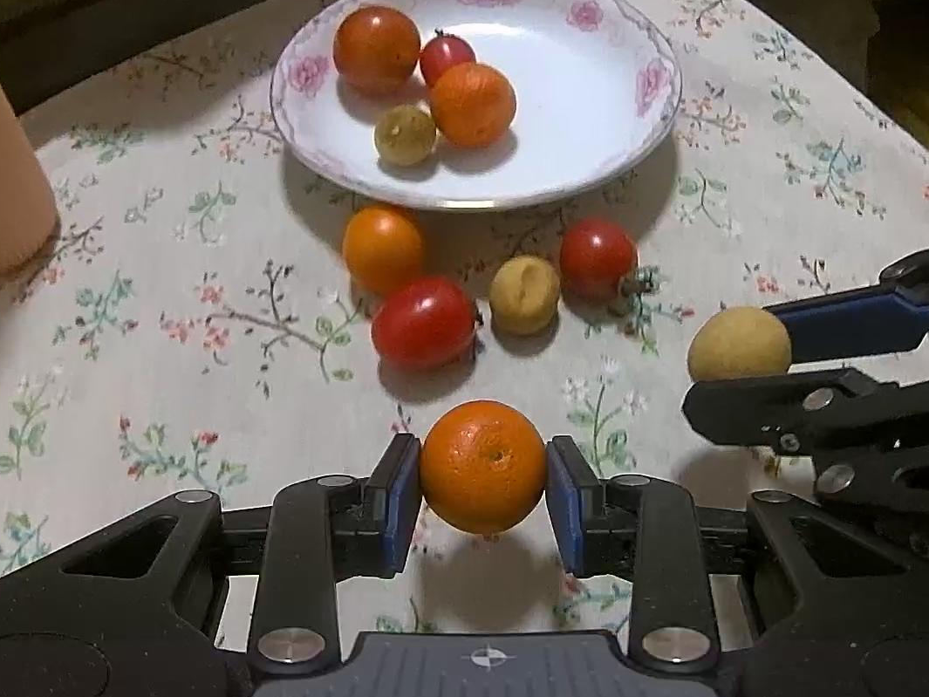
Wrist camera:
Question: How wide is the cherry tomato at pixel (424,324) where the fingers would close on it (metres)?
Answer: 0.035

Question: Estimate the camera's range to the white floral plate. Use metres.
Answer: 0.306

